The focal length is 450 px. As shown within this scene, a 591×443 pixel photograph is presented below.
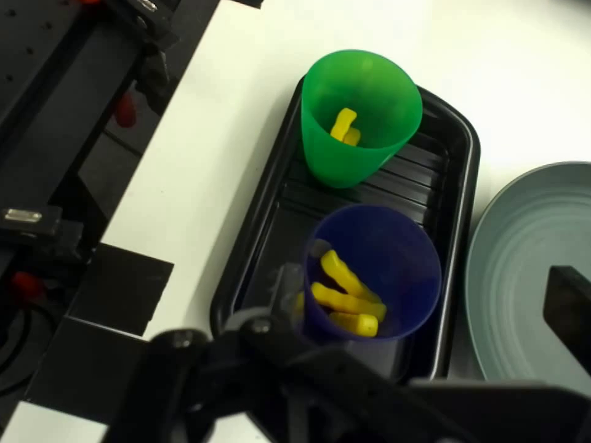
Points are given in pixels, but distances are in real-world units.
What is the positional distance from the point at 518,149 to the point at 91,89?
0.345 m

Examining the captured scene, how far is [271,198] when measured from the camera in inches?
12.00

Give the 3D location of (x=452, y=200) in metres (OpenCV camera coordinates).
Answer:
(0.120, -0.016, 0.335)

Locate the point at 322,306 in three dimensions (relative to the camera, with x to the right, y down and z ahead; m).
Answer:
(0.018, 0.056, 0.299)

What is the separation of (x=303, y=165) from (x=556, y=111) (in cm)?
25.4

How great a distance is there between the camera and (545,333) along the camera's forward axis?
31.8 cm

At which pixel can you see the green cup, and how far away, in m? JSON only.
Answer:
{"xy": [370, 117], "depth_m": 0.331}

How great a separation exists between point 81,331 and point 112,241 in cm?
5.9

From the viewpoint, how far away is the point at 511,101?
0.404 m

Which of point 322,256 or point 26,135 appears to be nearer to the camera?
point 322,256

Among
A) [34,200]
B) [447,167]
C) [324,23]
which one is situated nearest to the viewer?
[34,200]

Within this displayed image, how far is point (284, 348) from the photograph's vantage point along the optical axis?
105 millimetres

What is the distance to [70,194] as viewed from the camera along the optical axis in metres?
0.315

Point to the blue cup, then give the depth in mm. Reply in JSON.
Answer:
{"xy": [398, 265], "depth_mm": 279}

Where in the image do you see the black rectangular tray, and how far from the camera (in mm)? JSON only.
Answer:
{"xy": [274, 245], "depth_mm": 319}

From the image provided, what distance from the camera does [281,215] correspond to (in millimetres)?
328

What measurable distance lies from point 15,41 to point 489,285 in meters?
0.375

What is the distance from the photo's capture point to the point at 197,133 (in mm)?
347

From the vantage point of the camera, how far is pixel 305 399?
9.1 cm

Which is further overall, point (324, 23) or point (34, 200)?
point (324, 23)
